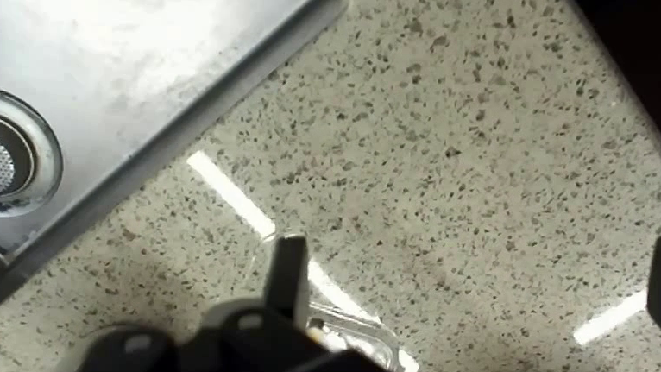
| spatial distance the surface at [113, 318] to the surface at [70, 336] (metres) | 0.033 |
| distance camera to the surface at [70, 336] (metres) | 0.412 |
| the surface at [12, 311] depth value (metres) | 0.405 |
| the surface at [113, 318] depth (metres) | 0.405 |
